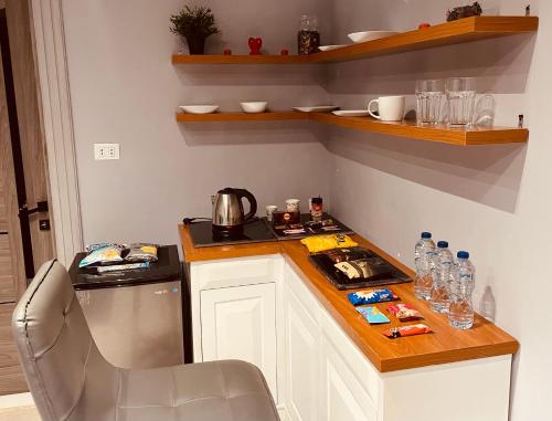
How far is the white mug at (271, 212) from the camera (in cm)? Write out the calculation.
Edges: (271, 204), (271, 221)
Real size ≈ 9.1 cm
Size in the image = 221 − 204 = 17 px
Focal length ≈ 540 px
Distance = focal length × real size / size in the image = 540 × 9.1 / 17 = 289.1 cm
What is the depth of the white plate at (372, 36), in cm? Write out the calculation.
Edges: (348, 38), (397, 33)
Real size ≈ 18.6 cm
Size in the image = √((397 − 348)² + (38 − 33)²) = 49 px
Distance = focal length × real size / size in the image = 540 × 18.6 / 49 = 205.0 cm
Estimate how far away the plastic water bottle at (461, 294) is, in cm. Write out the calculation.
Edges: (463, 250), (460, 329)
Real size ≈ 25.1 cm
Size in the image = √((463 − 460)² + (329 − 250)²) = 79 px
Distance = focal length × real size / size in the image = 540 × 25.1 / 79 = 171.6 cm
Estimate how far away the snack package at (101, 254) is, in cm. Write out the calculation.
Edges: (78, 264), (122, 256)
Real size ≈ 21.7 cm
Size in the image = √((122 − 78)² + (264 − 256)²) = 45 px
Distance = focal length × real size / size in the image = 540 × 21.7 / 45 = 260.4 cm
